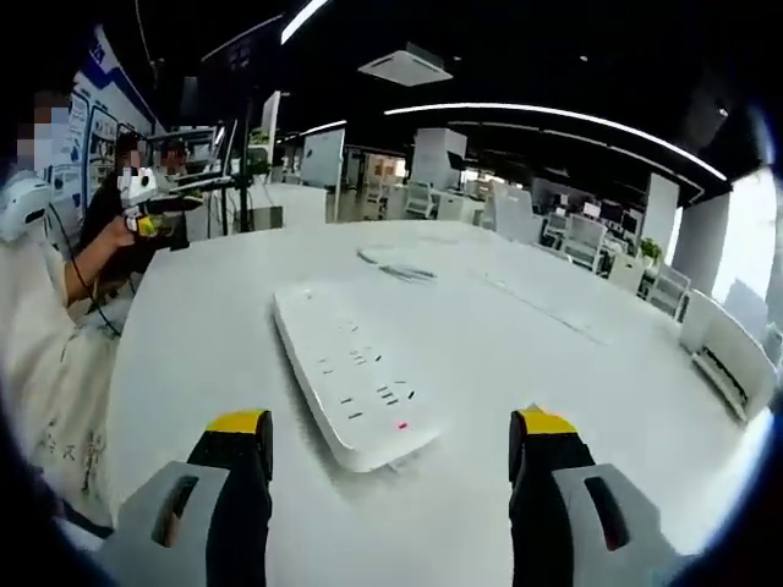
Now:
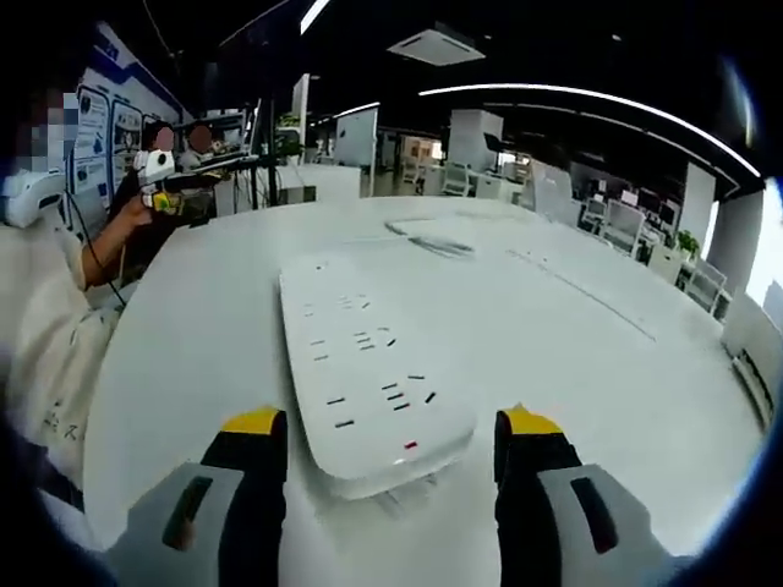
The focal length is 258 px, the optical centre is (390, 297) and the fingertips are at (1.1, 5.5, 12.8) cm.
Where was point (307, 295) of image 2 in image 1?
[306, 321]
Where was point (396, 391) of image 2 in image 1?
[387, 392]
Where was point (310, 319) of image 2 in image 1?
[313, 342]
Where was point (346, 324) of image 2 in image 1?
[342, 345]
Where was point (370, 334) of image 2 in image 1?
[361, 352]
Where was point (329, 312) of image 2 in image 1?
[327, 335]
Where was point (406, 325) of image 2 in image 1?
[389, 345]
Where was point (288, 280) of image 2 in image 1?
[285, 309]
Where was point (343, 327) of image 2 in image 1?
[340, 347]
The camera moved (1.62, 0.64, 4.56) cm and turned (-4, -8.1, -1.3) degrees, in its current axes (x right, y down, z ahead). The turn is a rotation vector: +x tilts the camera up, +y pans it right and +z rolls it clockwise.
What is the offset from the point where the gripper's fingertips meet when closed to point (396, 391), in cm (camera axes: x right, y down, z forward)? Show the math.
In image 1: (387, 392)
Lens distortion: small
Corrected for the turn = (387, 392) rotated by (4, 8.1, 1.3) degrees = (421, 373)
Shift in x = 421 - 396 = 25 px
Pixels from centre = 421 - 390 = 31 px
Depth = (focal length * move right - pixels from centre * move ahead) / shift = (258 * 1.62 - 31 * 4.56) / 25 = (417.96 - 141.36) / 25 = 276.6 / 25 = 11.1 cm
Right of the camera: about 0.3 cm
Down from the camera: about 4.2 cm
Offset = (right, down, depth) - fingertips = (0.3, 4.2, 11.1) - (1.1, 5.5, 12.8) = (-0.8, -1.3, -1.7) cm
If I closed now, would that point be between the fingertips? maybe
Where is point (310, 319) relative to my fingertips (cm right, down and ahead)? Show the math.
In image 1: (313, 342)
Lens distortion: small
Corrected for the turn = (313, 342) rotated by (4, 8.1, 1.3) degrees = (351, 321)
Shift in x = 351 - 310 = 41 px
Pixels from centre = 351 - 390 = -39 px
Depth = (focal length * move right - pixels from centre * move ahead) / shift = (258 * 1.62 - (-39) * 4.56) / 41 = (417.96 - (-177.84)) / 41 = 595.8 / 41 = 14.5 cm
Right of the camera: about -4.7 cm
Down from the camera: about 1.3 cm
Offset = (right, down, depth) - fingertips = (-4.7, 1.3, 14.5) - (1.1, 5.5, 12.8) = (-5.8, -4.2, 1.7) cm
If I closed now, would that point be between the fingertips? no
